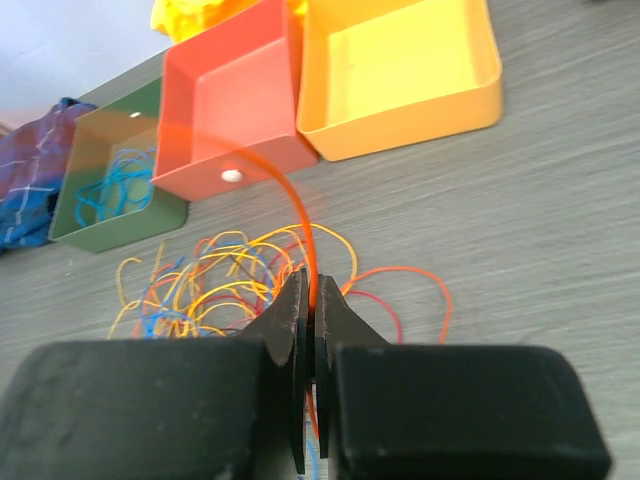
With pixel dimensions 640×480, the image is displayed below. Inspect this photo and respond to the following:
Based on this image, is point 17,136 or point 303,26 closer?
point 303,26

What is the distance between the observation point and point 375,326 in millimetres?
334

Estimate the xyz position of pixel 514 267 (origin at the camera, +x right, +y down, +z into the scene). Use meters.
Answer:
(0.150, 0.022, 0.302)

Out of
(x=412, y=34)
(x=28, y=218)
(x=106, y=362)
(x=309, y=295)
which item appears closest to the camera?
(x=106, y=362)

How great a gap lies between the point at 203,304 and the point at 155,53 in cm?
49.7

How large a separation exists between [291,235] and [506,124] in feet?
0.747

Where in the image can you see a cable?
(296, 205)

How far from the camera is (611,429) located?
244mm

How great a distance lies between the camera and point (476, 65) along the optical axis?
0.381 metres

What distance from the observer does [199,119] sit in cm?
52.8

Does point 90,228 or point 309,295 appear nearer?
point 309,295

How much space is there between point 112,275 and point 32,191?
0.793 feet

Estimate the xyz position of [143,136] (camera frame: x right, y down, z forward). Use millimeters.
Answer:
(-273, -158, 596)

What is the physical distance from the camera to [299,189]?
425 millimetres

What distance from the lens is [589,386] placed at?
0.256 m

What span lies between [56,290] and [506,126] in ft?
1.994

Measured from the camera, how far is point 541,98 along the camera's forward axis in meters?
0.342

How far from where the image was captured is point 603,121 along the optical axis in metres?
0.312
